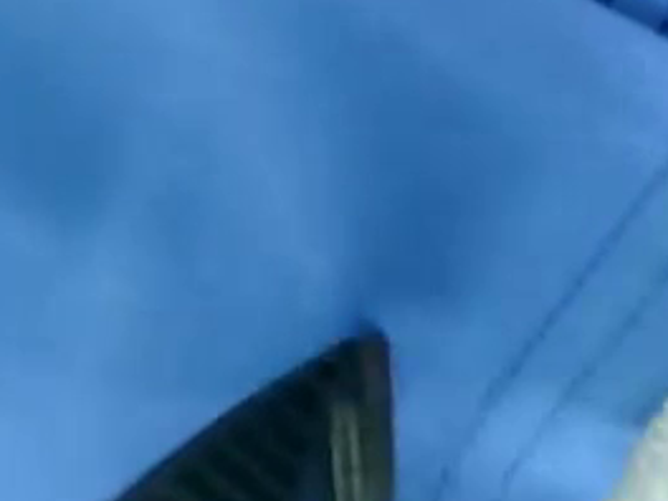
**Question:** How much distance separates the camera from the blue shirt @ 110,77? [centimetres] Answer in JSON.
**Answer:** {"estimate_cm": 10.8}

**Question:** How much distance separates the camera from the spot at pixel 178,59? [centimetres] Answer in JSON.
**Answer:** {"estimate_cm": 10.5}

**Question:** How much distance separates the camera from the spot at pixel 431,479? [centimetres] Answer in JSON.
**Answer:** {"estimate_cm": 12.3}

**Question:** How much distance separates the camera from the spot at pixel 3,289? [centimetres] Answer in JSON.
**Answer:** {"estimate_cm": 12.2}

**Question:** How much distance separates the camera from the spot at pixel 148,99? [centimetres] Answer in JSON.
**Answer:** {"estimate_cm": 10.8}

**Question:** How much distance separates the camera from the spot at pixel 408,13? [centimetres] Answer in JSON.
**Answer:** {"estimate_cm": 9.7}

